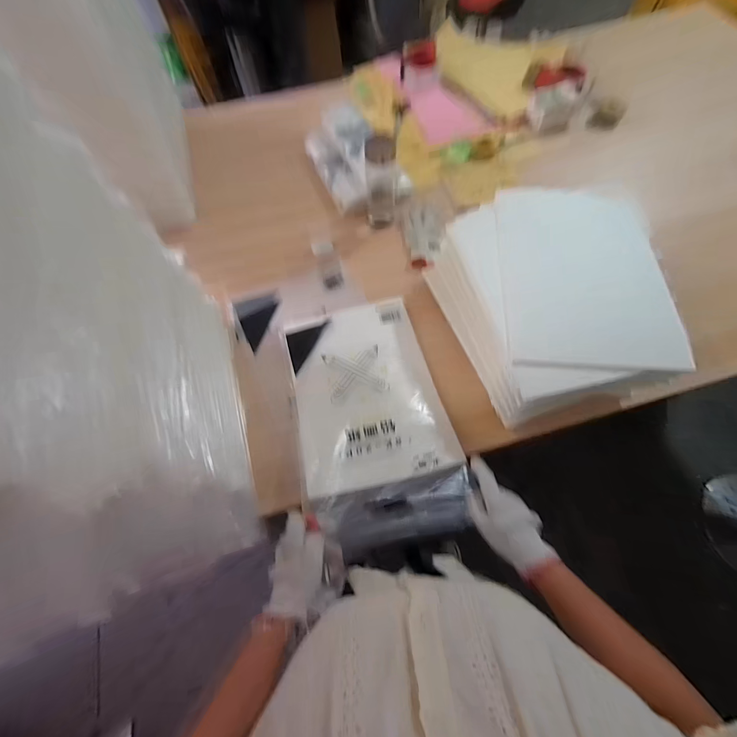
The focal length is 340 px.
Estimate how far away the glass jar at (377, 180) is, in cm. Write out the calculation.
Edge pixels: (378, 132), (378, 229)
True span ≈ 21.6 cm
Span in the image = 229 - 132 = 97 px
Depth = focal length · true span / span in the image = 340 · 21.6 / 97 = 75.7 cm
